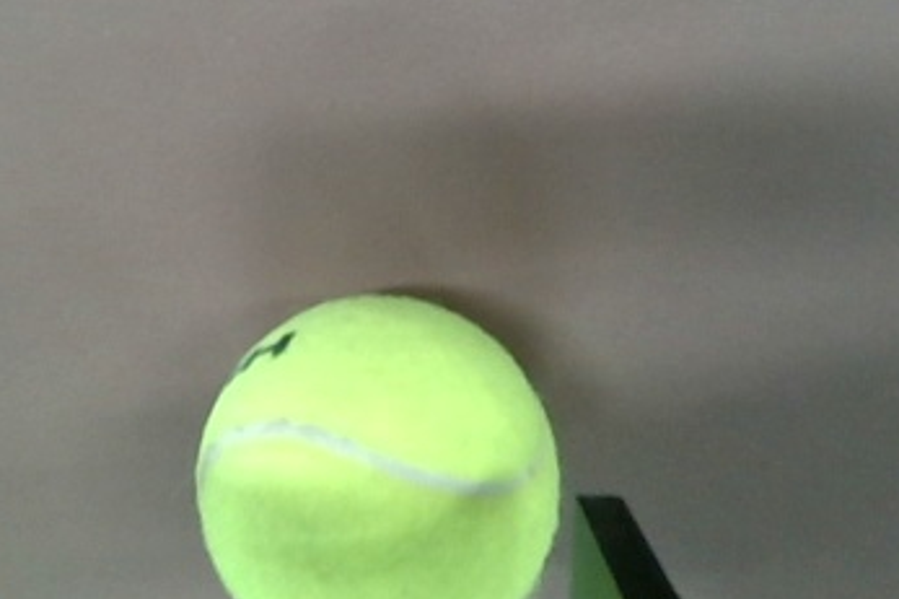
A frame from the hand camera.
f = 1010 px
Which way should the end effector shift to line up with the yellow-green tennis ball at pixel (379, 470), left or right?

Right.

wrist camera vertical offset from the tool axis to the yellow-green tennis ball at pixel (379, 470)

Up by 1.8 centimeters.

